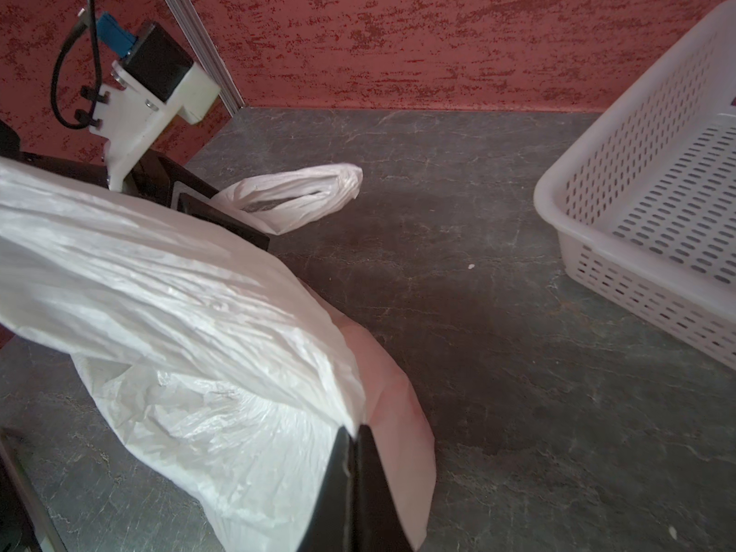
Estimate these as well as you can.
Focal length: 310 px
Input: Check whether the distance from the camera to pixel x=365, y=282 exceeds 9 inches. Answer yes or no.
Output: yes
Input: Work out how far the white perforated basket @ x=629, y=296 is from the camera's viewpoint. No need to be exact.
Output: 11 inches
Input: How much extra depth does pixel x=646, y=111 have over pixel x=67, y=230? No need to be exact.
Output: 8 inches
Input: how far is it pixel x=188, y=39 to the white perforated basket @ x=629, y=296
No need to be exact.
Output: 35 inches
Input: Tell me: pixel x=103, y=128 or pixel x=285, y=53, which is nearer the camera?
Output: pixel x=103, y=128
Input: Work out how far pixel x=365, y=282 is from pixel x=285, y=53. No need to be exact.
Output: 21 inches
